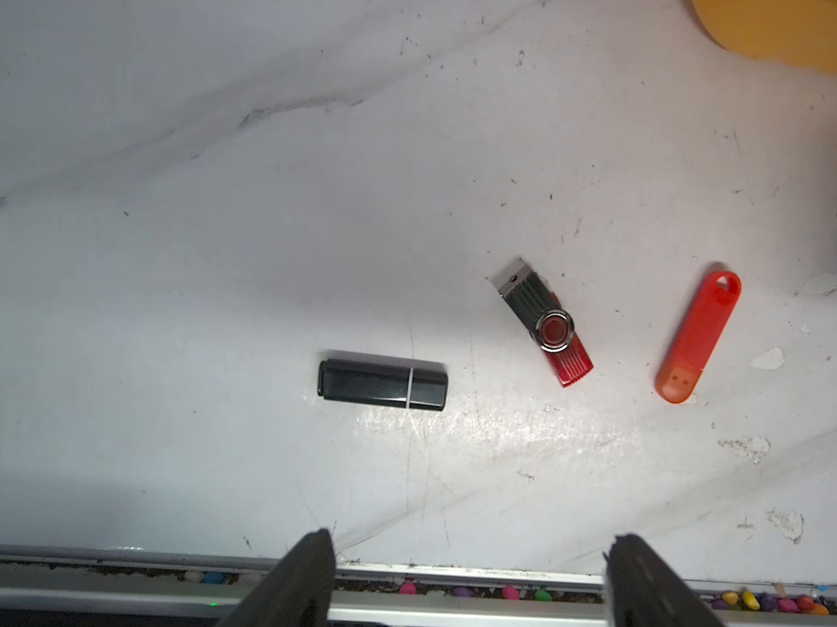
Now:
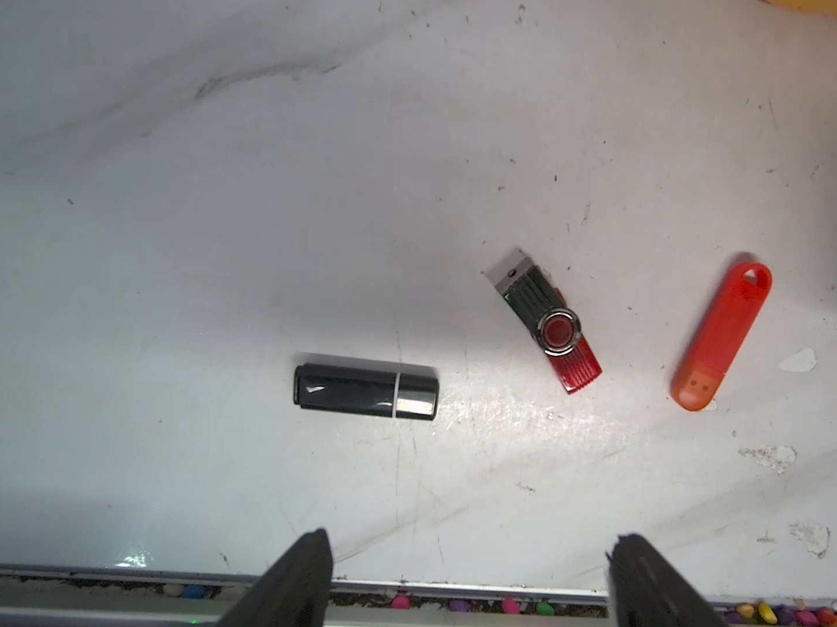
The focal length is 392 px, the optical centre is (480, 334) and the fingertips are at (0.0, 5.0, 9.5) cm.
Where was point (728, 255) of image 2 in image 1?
[702, 264]
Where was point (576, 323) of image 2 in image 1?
[569, 323]
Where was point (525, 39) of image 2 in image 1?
[525, 78]
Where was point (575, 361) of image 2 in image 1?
[570, 358]
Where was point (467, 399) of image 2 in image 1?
[473, 392]
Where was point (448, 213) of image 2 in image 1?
[457, 226]
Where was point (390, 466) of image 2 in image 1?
[401, 454]
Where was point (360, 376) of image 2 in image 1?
[377, 370]
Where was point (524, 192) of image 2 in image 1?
[524, 208]
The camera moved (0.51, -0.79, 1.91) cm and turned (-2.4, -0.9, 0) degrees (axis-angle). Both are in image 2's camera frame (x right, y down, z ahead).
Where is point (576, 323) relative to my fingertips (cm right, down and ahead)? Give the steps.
In image 1: (569, 323)
Lens distortion: small
Corrected for the turn = (569, 323) rotated by (2.4, 0.9, 0) degrees = (576, 306)
Parallax in y = 306 - 323 = -17 px
Pixels from centre = 306 - 334 = -28 px
Depth = (focal length · move down - pixels from centre · move ahead) / parallax = (392 · (-0.79) - (-28) · 1.91) / (-17) = (-309.68 - (-53.48)) / (-17) = -256.2 / (-17) = 15.1 cm
Right of the camera = (x - centre x) · depth / focal length = (576 - 480) · 15.1 / 392 = 3.7 cm
Down from the camera = (y - centre y) · depth / focal length = (323 - 334) · 15.1 / 392 = -0.4 cm
Offset = (right, down, depth) - fingertips = (3.7, -0.4, 15.1) - (0.0, 5.0, 9.5) = (3.7, -5.4, 5.6) cm
If I closed now, would that point be between the fingertips? no
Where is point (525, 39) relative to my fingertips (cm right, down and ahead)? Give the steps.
In image 1: (525, 78)
Lens distortion: small, but non-square pixels can throw off triangulation
Depth by eye ≈ 13.9 cm
Right of the camera ≈ 1.6 cm
Down from the camera ≈ -9.9 cm
Offset = (right, down, depth) - fingertips = (1.6, -9.9, 13.9) - (0.0, 5.0, 9.5) = (1.6, -14.9, 4.4) cm
If I closed now, would that point be between the fingertips? no
